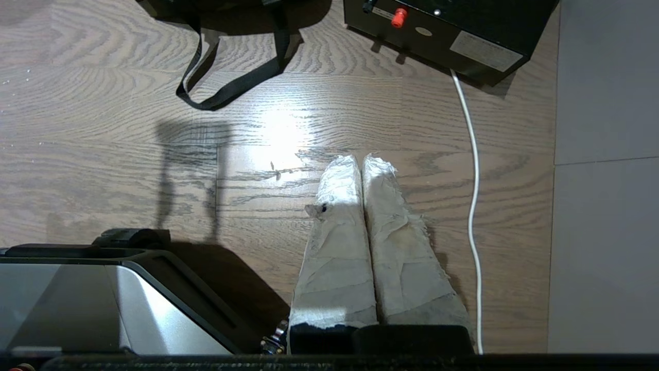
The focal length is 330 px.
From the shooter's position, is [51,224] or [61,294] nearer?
[61,294]

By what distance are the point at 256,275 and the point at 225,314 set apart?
0.197 m

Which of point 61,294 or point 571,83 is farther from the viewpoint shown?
point 571,83

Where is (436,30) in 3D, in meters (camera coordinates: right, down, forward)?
(0.144, -0.216, 0.455)

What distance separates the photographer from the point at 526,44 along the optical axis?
42.1 cm

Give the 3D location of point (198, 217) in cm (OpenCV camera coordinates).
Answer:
(-23.5, 5.3, 58.2)

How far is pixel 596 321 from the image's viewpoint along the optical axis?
0.468 m

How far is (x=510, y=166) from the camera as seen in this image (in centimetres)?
56.5

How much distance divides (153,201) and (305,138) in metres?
0.292

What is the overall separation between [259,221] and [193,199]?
123 mm

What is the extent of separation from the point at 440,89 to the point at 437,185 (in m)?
0.167

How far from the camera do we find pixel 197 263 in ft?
1.911

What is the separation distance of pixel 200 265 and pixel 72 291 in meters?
0.258

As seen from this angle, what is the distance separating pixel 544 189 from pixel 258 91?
1.714ft

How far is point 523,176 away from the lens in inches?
22.22

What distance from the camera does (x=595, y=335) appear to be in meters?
0.470

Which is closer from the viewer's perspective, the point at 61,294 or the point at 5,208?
the point at 61,294

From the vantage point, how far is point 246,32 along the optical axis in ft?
1.904

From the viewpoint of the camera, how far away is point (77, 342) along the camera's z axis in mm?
330

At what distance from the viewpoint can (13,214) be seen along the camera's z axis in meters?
0.585

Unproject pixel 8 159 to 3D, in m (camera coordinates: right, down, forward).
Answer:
(-0.579, -0.048, 0.586)
